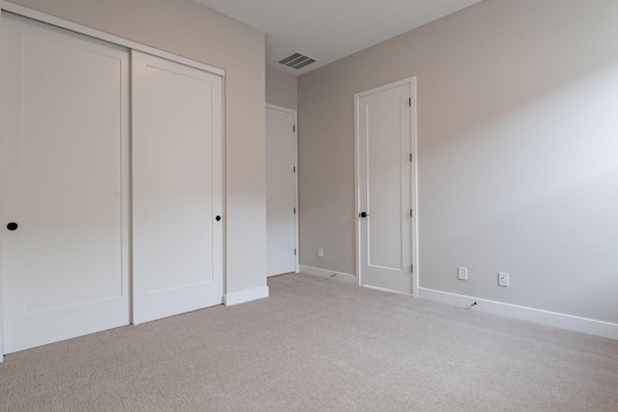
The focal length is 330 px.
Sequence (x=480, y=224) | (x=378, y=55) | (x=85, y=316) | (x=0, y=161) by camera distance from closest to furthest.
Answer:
1. (x=0, y=161)
2. (x=85, y=316)
3. (x=480, y=224)
4. (x=378, y=55)

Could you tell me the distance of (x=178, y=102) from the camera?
304 cm

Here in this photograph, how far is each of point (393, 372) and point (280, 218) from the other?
10.1 ft

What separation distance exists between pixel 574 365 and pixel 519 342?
38 cm

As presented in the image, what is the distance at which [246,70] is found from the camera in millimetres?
3573

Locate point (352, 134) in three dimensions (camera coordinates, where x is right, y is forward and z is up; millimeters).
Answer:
(572, 4403, 954)

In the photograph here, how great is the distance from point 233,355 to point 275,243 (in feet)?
8.52

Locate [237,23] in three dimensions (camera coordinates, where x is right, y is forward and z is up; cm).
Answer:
(-79, 348, 198)

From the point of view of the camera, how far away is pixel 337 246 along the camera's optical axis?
4.60 meters

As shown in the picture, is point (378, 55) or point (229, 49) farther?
point (378, 55)

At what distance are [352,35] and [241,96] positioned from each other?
154 centimetres

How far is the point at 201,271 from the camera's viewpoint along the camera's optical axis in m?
3.20

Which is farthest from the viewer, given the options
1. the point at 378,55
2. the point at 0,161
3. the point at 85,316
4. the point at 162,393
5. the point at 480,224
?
the point at 378,55

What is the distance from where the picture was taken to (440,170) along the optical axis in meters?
3.61

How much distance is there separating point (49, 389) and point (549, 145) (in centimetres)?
405

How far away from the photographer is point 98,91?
101 inches

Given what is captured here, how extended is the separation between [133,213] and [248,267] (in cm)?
136

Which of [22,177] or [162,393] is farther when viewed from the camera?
[22,177]

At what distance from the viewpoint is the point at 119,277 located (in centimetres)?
268

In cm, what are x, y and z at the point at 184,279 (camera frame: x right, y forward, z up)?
(-121, 308, -71)

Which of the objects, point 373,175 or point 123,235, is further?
point 373,175

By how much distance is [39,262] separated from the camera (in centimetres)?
226

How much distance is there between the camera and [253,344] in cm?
241
